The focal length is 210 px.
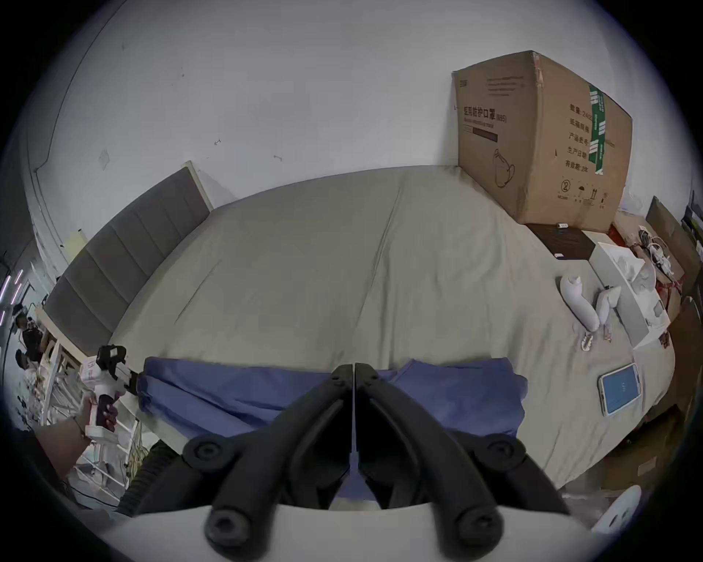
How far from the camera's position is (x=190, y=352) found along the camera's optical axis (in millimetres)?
338

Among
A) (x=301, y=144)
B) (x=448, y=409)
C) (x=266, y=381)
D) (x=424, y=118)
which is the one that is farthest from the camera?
(x=301, y=144)

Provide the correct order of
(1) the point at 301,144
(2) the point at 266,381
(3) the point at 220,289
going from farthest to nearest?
(1) the point at 301,144
(3) the point at 220,289
(2) the point at 266,381

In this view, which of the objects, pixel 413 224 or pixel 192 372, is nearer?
pixel 192 372

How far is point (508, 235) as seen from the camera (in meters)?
0.419

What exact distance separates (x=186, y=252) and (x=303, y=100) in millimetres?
873

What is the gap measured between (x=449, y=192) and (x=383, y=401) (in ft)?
2.393

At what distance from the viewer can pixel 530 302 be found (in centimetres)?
28.4

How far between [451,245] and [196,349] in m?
0.595

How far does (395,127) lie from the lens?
0.787m

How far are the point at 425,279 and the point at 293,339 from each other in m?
0.257

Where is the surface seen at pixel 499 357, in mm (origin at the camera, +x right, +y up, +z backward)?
(214, -111, -239)

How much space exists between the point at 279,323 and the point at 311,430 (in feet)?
1.065

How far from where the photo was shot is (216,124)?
2.479 ft

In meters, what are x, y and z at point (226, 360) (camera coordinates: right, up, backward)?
(-0.226, -0.143, -0.316)

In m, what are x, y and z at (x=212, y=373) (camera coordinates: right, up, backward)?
(-0.246, -0.162, -0.292)

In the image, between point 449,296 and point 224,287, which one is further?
point 224,287

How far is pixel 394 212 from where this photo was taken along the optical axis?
22.29 inches

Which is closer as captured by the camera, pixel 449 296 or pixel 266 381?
pixel 266 381

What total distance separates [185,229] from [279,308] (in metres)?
1.014

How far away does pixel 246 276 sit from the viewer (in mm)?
481

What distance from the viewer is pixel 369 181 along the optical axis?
2.590 feet

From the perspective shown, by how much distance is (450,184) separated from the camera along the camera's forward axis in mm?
671
